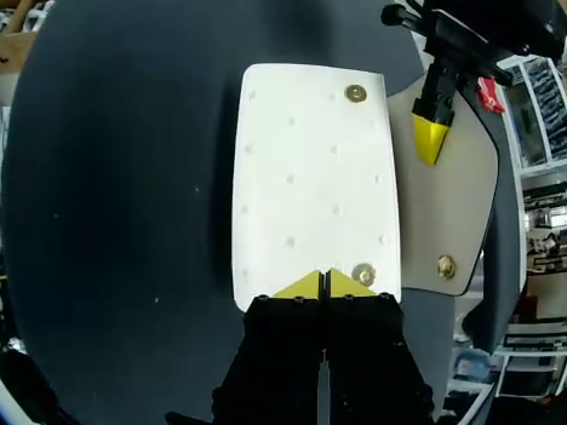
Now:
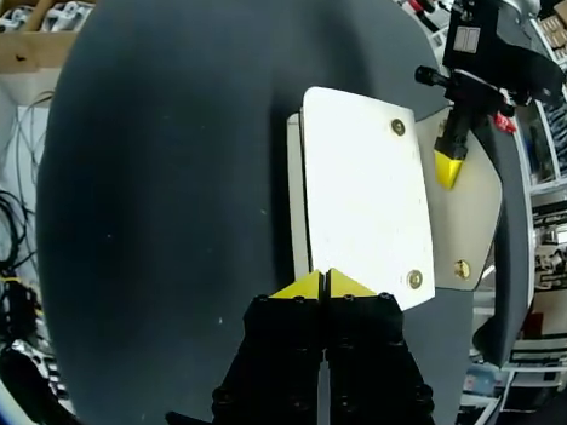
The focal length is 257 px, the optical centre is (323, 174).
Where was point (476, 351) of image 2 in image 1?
[466, 337]
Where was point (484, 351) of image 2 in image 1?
[473, 337]
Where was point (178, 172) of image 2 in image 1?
[119, 155]
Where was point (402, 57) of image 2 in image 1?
[372, 33]
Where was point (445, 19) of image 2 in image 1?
hidden
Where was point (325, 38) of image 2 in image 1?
[281, 15]
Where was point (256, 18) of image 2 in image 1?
[206, 1]
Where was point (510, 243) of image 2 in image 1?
[499, 227]
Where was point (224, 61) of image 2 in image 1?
[169, 44]
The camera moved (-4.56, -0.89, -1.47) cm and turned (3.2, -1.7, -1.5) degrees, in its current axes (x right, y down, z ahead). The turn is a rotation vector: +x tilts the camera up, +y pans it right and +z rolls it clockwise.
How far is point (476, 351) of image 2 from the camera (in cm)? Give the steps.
Match in image 1: (466, 337)
Lens distortion: too large to triangulate
Estimated depth ≈ 82.1 cm
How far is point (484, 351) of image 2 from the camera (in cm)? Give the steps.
Match in image 1: (473, 337)
Lens distortion: too large to triangulate
Estimated depth ≈ 78.0 cm
